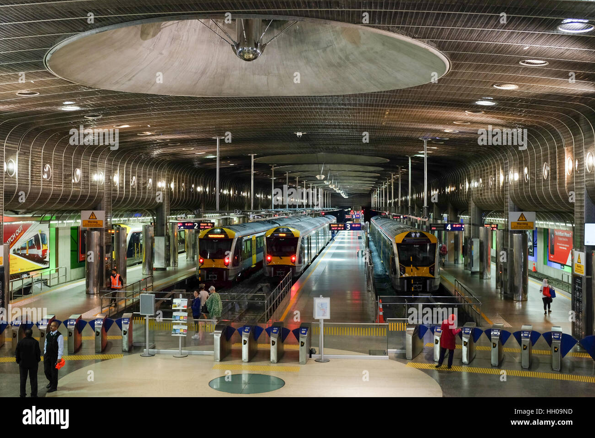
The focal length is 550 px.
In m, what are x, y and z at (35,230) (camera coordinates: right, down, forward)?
(-10.68, 0.45, 22.28)

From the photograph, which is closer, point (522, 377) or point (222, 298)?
point (522, 377)

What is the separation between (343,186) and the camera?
2935 inches

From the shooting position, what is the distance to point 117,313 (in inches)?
694

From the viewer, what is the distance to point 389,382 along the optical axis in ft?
34.5

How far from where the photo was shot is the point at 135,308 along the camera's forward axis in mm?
18564

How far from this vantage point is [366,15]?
8.06 meters

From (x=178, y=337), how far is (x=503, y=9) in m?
10.0

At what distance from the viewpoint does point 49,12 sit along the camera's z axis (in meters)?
7.78

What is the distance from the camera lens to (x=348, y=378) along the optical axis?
1081cm

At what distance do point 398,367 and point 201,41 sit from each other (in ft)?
28.4

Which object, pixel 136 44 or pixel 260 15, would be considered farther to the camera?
pixel 136 44

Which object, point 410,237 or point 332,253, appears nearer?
point 410,237

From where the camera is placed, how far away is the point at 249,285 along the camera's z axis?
27423 millimetres

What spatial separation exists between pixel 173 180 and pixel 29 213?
10992 mm

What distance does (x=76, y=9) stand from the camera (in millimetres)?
7717

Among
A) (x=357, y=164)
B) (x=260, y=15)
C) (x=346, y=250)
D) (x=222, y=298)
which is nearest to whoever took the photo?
(x=260, y=15)

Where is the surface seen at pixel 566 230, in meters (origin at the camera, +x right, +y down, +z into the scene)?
(11.05, 0.47, 22.52)

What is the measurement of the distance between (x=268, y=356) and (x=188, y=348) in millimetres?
2035

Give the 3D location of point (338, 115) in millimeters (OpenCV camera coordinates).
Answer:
(1278, -3192, 16874)

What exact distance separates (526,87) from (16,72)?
1069 cm

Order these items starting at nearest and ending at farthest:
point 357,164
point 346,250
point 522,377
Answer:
point 522,377
point 357,164
point 346,250

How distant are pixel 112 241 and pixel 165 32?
60.3ft
